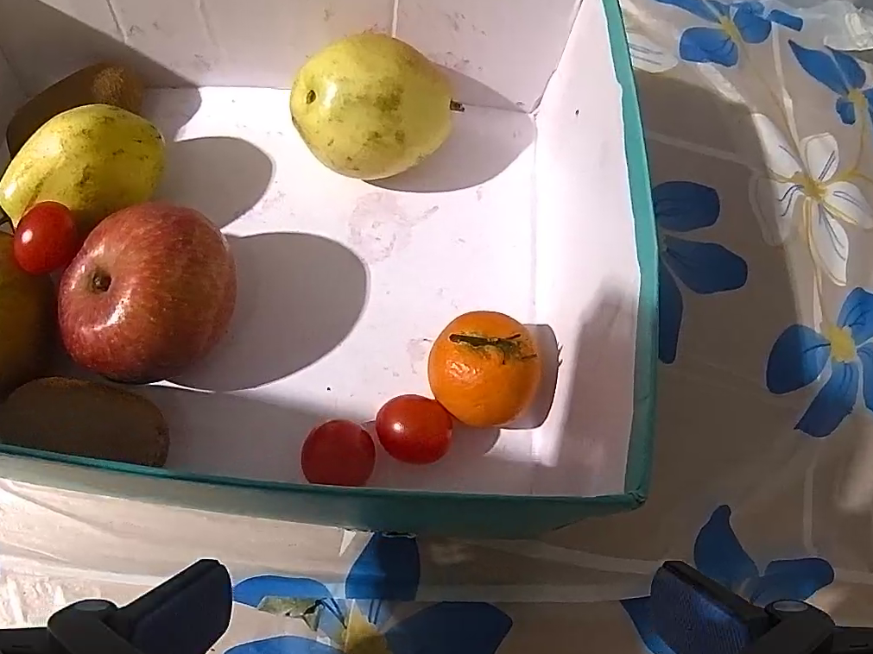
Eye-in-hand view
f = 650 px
Scanning the image left to right, which of the red apple seen at (146, 294) or the mandarin seen at (483, 367) would the arm reach last?
The mandarin

Between saying the red apple seen at (146, 294) is on the photo's right and saying it is on the photo's left, which is accurate, the second or the first?
The second

